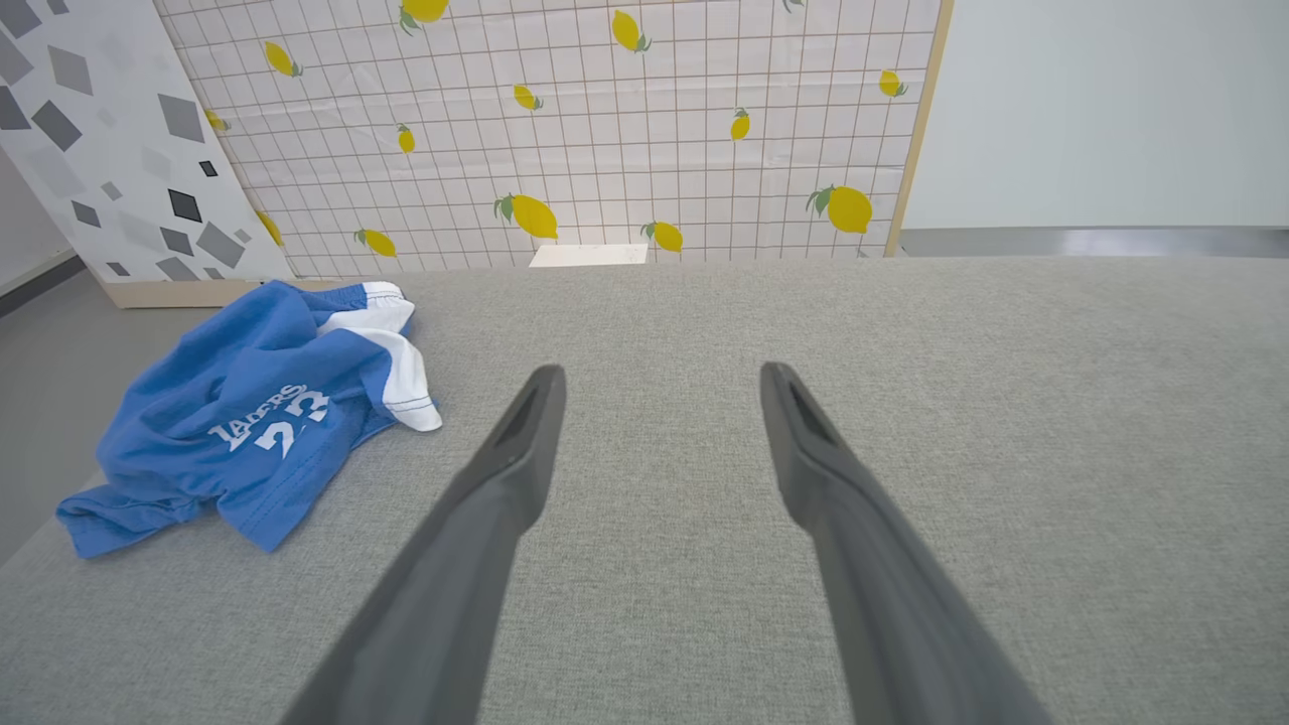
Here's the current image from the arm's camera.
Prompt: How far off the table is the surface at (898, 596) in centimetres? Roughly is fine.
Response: 15cm

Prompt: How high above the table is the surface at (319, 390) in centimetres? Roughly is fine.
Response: 3cm

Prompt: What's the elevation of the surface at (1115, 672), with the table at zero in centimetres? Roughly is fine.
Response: 0cm

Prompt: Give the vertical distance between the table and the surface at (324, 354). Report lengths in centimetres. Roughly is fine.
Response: 6cm

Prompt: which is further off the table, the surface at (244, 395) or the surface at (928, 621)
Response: the surface at (928, 621)

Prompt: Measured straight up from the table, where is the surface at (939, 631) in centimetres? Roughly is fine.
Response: 15cm

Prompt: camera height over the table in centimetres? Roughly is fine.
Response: 21cm

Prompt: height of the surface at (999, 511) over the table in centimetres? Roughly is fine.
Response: 0cm

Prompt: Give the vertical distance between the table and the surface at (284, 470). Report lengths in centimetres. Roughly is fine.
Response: 2cm

